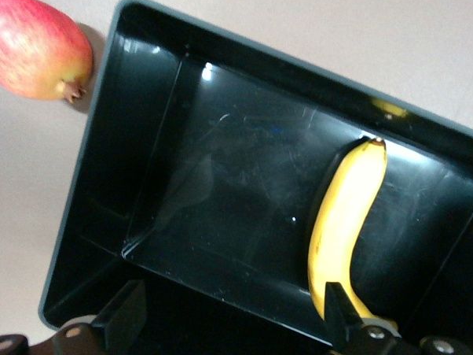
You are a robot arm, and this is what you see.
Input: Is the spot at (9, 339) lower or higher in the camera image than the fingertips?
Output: Lower
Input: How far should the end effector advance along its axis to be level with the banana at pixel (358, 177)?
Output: 84 mm
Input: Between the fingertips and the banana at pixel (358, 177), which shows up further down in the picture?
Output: The fingertips
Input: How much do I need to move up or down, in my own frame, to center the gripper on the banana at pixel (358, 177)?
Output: Up by 59 mm
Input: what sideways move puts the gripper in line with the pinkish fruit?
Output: Left by 145 mm
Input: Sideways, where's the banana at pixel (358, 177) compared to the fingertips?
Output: Right by 94 mm
